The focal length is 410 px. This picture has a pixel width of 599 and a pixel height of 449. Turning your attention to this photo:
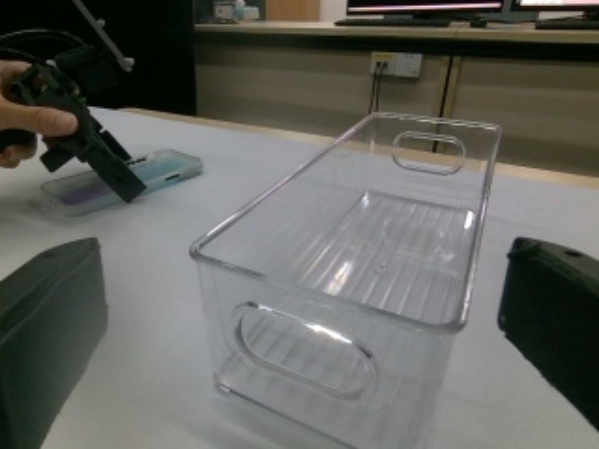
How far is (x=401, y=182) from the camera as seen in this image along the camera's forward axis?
0.361 meters

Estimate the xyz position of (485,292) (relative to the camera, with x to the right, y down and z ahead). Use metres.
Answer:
(0.113, 0.042, 0.258)

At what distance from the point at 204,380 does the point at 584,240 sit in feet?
0.961

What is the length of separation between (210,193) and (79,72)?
14.9 centimetres

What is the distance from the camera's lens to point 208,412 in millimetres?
175

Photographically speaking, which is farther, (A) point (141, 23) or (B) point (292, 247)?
(A) point (141, 23)

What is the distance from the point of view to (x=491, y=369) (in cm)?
20.7

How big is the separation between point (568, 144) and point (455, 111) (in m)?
0.358

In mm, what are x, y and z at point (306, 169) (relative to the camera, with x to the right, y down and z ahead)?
(3, -32, 236)

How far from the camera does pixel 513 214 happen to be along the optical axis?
1.148 ft

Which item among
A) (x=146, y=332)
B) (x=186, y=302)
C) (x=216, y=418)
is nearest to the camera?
(x=216, y=418)

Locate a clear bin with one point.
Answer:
(356, 272)

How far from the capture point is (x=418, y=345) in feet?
0.417

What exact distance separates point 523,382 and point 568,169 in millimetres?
1461

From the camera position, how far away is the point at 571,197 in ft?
1.251

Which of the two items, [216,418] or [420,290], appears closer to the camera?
[216,418]

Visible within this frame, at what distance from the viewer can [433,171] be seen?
34.7 cm

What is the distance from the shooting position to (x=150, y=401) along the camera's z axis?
17.8 cm
